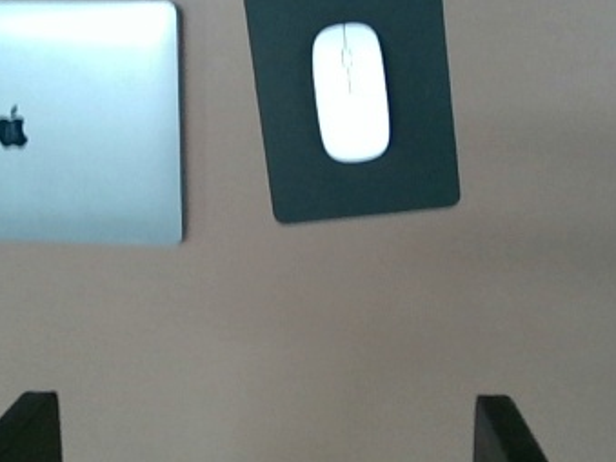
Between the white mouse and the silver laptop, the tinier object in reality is the white mouse.
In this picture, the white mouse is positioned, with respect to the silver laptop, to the right.
